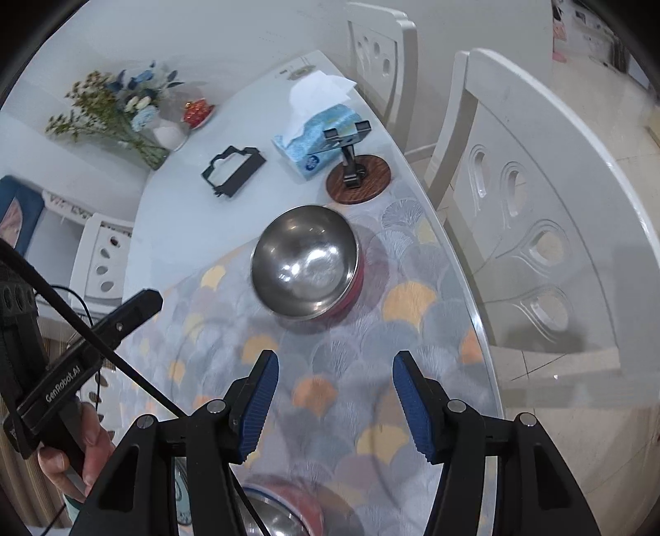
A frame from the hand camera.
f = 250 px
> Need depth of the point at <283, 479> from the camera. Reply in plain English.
253 millimetres or so.
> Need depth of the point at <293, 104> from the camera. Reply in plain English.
307 millimetres or so.
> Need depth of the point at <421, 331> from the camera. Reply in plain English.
236 millimetres or so.
